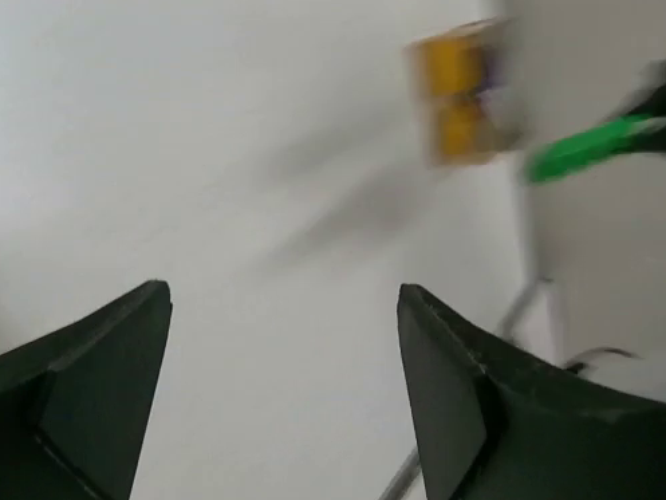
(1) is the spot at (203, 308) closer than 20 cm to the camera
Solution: No.
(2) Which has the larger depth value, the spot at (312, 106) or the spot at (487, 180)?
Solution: The spot at (487, 180).
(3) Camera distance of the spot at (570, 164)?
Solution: Roughly 30.6 cm.
